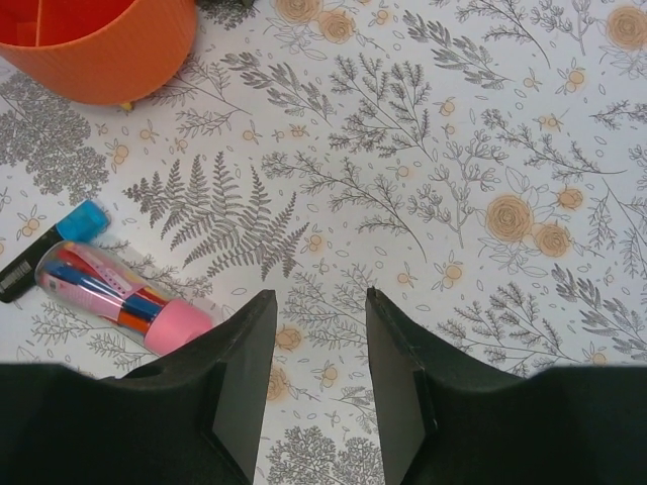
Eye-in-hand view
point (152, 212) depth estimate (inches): 13.1
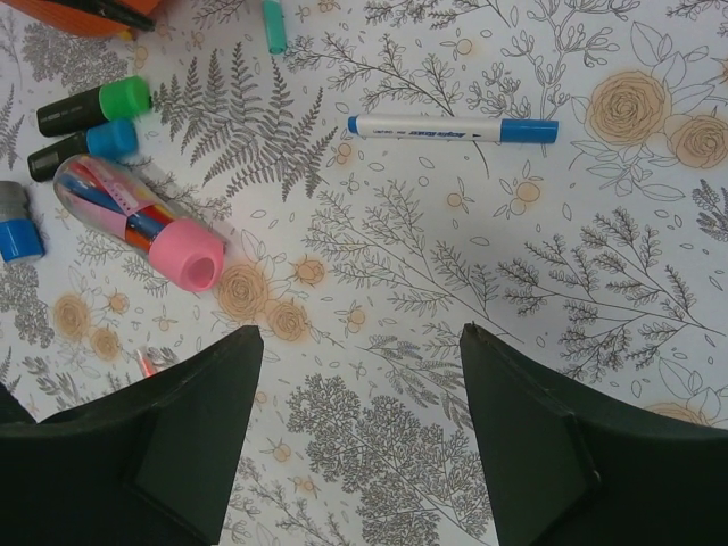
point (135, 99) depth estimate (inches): 12.6
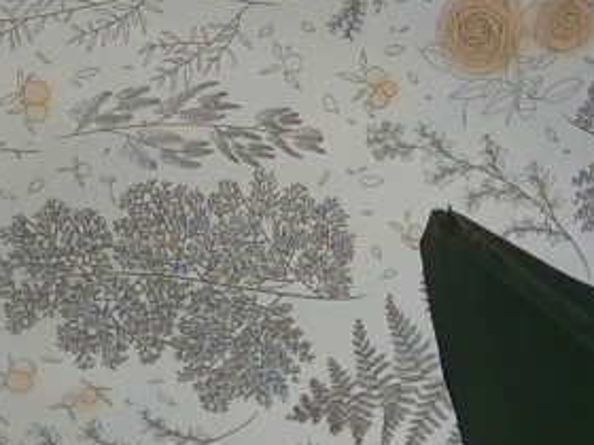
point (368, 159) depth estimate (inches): 14.5
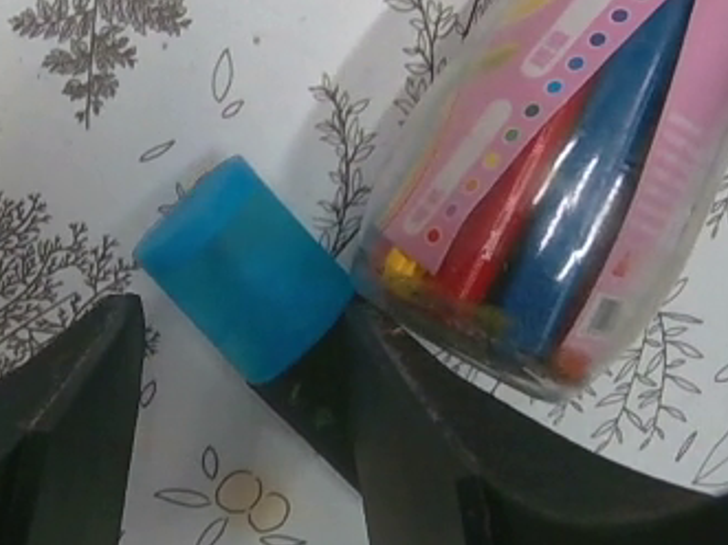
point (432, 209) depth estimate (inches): 5.2
